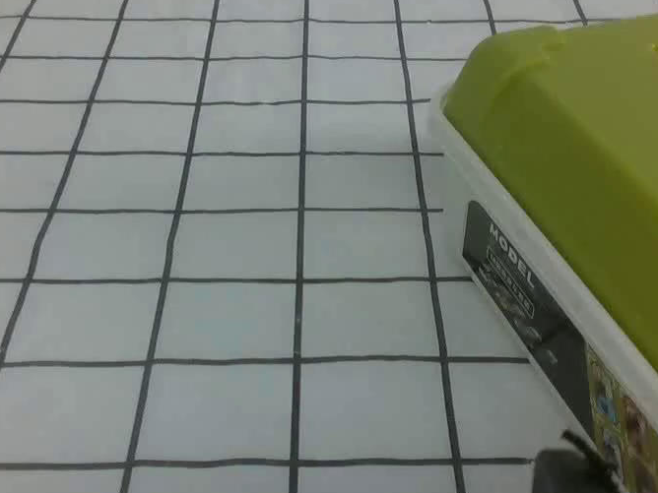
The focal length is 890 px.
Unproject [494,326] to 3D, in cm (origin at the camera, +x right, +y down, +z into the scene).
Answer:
(6.0, 2.9, 31.9)

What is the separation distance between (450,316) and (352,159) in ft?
0.344

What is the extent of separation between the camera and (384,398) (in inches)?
11.54

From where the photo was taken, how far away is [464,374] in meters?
0.301

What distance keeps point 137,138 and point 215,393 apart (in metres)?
0.160

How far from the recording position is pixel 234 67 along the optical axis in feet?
1.506

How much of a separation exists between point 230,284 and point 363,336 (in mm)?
56

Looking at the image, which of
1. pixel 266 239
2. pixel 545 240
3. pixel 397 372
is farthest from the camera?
pixel 266 239

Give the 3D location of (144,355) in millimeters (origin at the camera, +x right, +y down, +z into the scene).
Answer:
(-64, 38, 307)

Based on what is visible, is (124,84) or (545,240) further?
(124,84)

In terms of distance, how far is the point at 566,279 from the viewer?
24.6 centimetres

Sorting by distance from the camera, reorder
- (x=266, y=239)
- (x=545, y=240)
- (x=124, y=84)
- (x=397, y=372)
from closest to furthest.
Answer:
(x=545, y=240)
(x=397, y=372)
(x=266, y=239)
(x=124, y=84)

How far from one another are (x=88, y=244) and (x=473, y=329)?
0.154m

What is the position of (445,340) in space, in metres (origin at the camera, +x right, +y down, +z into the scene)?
(0.041, 0.033, 0.313)

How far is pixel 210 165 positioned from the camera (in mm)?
394

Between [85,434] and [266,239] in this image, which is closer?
[85,434]

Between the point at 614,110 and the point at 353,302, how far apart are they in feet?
0.389

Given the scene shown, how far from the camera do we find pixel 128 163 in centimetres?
39.5

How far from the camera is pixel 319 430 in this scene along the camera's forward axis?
28.2 centimetres

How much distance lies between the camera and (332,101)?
0.434 meters

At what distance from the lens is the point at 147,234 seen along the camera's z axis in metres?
0.357

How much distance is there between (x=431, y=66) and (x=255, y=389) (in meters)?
0.230
